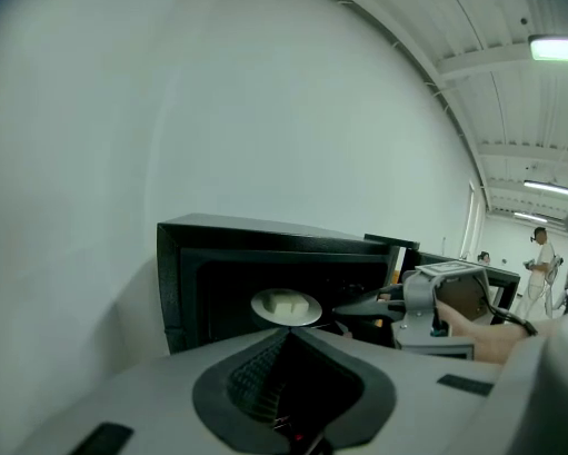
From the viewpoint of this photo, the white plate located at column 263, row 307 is 31.4 centimetres away.
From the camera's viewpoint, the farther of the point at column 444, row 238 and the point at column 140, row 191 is the point at column 444, row 238.
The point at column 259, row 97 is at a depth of 60.3 centimetres.
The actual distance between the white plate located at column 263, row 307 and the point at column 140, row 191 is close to 56.2 centimetres.
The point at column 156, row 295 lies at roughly 53.5 centimetres from the camera.
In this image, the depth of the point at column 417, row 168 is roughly 106.6 centimetres.
